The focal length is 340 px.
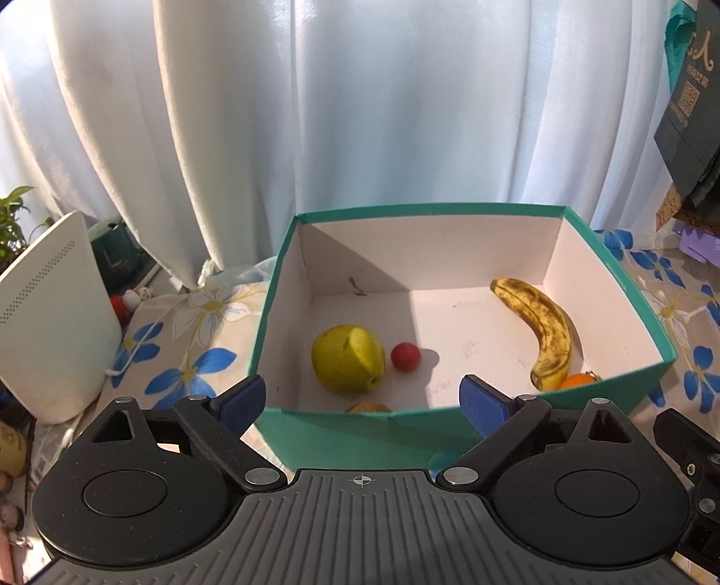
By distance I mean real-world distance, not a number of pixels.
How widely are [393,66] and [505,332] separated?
32.4 centimetres

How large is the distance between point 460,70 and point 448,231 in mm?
218

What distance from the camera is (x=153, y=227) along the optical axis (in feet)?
1.298

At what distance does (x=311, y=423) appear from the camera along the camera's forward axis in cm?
16.6

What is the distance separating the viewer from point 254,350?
19.2cm

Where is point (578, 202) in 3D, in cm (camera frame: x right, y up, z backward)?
(36.6, 15.9, -46.2)

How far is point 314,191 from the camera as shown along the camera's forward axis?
42.1 cm

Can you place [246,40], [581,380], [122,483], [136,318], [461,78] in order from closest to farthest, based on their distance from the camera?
[122,483], [581,380], [246,40], [461,78], [136,318]

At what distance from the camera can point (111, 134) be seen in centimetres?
29.5

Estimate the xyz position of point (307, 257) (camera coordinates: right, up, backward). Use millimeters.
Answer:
(-55, 41, -345)

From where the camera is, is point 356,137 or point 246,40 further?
point 356,137

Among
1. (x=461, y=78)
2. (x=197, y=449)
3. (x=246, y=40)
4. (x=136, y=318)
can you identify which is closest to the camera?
(x=197, y=449)

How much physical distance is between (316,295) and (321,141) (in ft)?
0.608

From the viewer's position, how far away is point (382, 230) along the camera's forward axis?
1.067 ft

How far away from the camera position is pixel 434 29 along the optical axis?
295 mm

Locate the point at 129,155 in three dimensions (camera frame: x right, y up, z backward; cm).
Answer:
(-29.6, 18.3, -32.8)

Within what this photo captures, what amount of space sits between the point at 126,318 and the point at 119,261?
103 millimetres

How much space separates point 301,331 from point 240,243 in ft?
0.656

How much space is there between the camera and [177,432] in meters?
0.081

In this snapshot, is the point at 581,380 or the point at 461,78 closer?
the point at 581,380

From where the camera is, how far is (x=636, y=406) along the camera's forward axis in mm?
187

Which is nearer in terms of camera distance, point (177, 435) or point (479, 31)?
point (177, 435)

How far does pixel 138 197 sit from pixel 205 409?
0.403 metres
